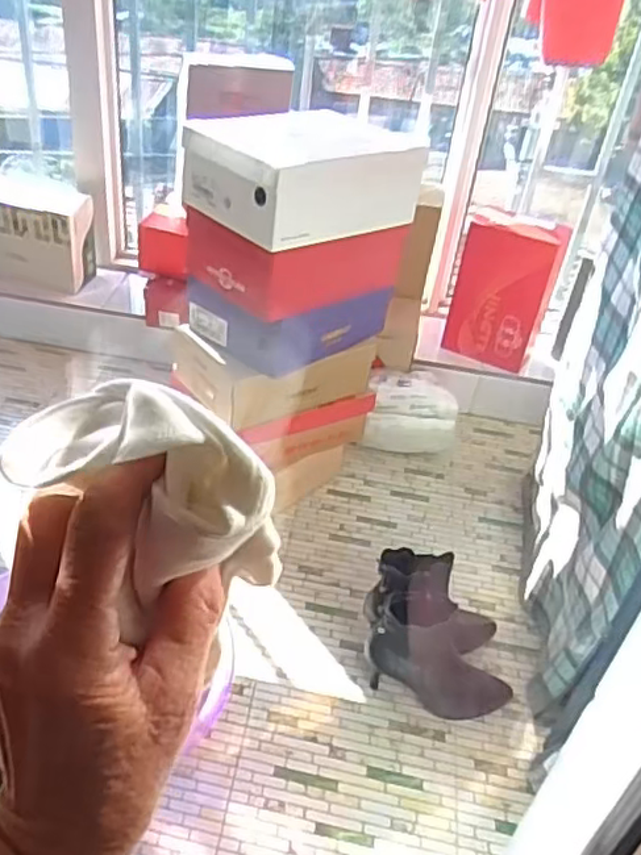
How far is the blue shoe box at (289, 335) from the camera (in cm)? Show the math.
Edge pixels: (187, 323), (381, 332)
True size ≈ 34.7 cm
Size in the image = √((381 - 187)² + (332 - 323)²) = 194 px
Focal length ≈ 750 px
Distance from the camera = focal length · true size / size in the image = 750 · 34.7 / 194 = 134.1 cm
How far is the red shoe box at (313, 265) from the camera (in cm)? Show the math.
Edge pixels: (188, 260), (397, 276)
True size ≈ 35.6 cm
Size in the image = √((397 - 188)² + (276 - 260)²) = 210 px
Distance from the camera = focal length · true size / size in the image = 750 · 35.6 / 210 = 127.1 cm
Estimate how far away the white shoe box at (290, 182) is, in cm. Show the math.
Edge pixels: (182, 183), (427, 165)
True size ≈ 38.5 cm
Size in the image = √((427 - 182)² + (183 - 165)²) = 246 px
Distance from the camera = focal length · true size / size in the image = 750 · 38.5 / 246 = 117.4 cm
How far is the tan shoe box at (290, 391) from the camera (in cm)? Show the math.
Edge pixels: (172, 371), (369, 385)
True size ≈ 36.8 cm
Size in the image = √((369 - 172)² + (385 - 371)²) = 197 px
Distance from the camera = focal length · true size / size in the image = 750 · 36.8 / 197 = 140.1 cm
